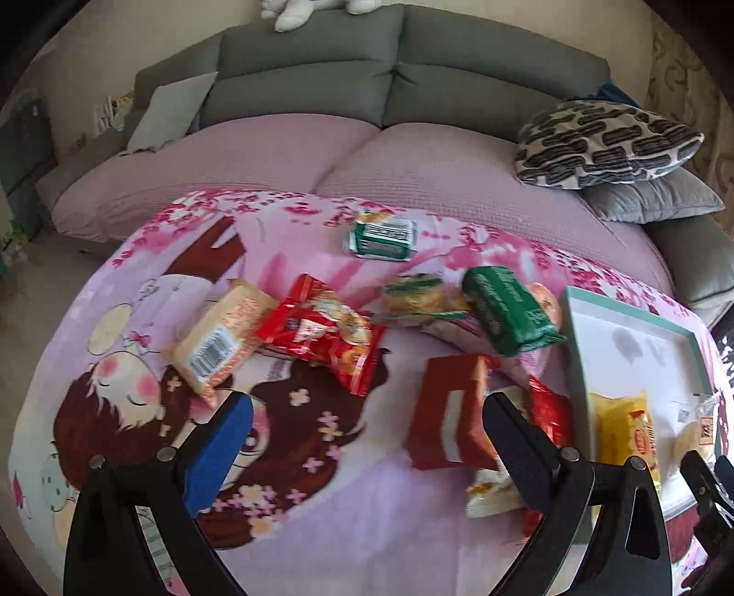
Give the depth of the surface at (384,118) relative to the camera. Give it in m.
0.745
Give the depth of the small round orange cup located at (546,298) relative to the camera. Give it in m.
0.211
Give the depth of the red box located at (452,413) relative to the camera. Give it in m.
0.148
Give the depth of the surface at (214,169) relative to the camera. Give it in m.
0.473
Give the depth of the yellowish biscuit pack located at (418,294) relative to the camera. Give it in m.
0.205
